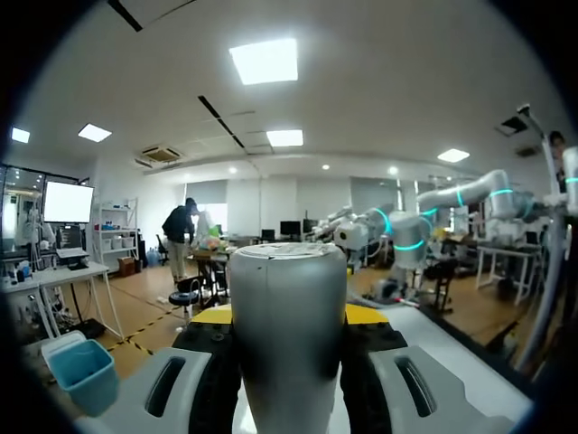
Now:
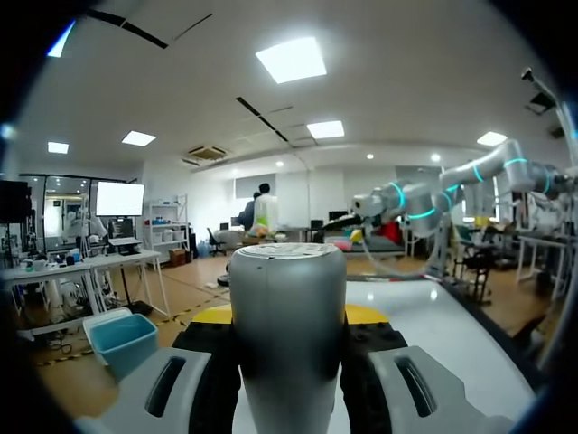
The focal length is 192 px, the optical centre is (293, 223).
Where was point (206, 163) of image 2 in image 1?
[159, 165]
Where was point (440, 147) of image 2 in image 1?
[399, 161]
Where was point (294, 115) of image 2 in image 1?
[255, 120]
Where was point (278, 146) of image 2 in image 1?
[233, 151]
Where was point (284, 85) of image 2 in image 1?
[251, 87]
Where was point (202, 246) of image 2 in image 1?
[151, 254]
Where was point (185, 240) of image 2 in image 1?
[134, 247]
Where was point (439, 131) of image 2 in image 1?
[400, 146]
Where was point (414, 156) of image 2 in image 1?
[372, 169]
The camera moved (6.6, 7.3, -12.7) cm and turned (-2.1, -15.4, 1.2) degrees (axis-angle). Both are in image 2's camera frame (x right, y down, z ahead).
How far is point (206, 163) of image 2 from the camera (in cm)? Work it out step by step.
In image 1: (159, 165)
Lens distortion: too large to triangulate
Estimated depth ≈ 455.4 cm
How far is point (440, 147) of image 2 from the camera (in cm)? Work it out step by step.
In image 1: (399, 161)
Lens distortion: too large to triangulate
Estimated depth ≈ 322.0 cm
